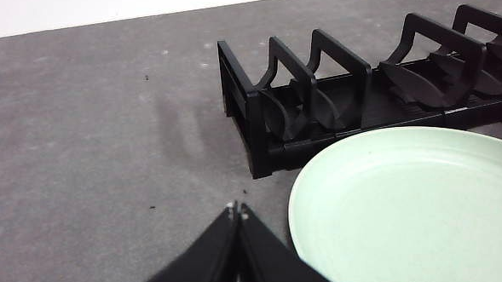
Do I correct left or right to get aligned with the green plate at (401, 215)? Right
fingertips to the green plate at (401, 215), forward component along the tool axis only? 13.3 cm
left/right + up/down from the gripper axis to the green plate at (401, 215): Right by 11.5 cm, down by 7.6 cm
